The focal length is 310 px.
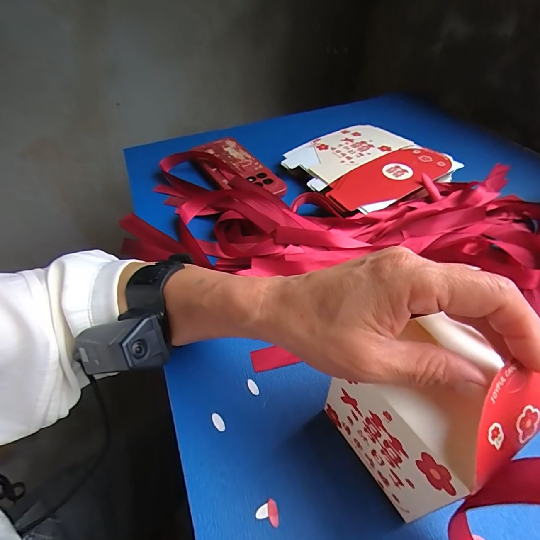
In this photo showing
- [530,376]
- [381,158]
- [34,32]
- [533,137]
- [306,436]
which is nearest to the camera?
[530,376]

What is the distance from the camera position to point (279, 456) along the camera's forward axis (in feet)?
0.688

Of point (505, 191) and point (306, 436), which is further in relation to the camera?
point (505, 191)

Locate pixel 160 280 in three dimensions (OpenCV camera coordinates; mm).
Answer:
(-77, 7, 217)

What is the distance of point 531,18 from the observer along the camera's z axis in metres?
0.469

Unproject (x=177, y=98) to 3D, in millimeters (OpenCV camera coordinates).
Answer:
(-213, -396, 714)

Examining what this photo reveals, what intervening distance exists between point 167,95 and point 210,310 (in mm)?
688

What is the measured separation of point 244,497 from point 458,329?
16.3cm

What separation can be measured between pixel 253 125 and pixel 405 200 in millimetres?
287

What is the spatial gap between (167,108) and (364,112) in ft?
1.540

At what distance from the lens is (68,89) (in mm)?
674

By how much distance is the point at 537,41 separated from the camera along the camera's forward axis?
477 mm

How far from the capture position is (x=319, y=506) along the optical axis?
7.56 inches

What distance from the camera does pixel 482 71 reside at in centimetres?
53.8

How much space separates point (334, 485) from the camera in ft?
0.654

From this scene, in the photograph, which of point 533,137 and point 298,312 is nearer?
point 298,312

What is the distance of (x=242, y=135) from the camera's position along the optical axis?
0.516m

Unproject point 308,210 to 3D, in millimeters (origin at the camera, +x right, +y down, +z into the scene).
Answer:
(48, -73, 384)

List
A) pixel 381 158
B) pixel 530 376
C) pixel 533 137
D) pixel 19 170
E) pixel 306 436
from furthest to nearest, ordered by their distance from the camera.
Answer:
pixel 19 170 > pixel 533 137 > pixel 381 158 > pixel 306 436 > pixel 530 376

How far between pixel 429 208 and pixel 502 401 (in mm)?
254

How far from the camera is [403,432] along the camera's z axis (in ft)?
0.498

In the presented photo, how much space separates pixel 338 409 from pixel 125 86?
0.772 meters
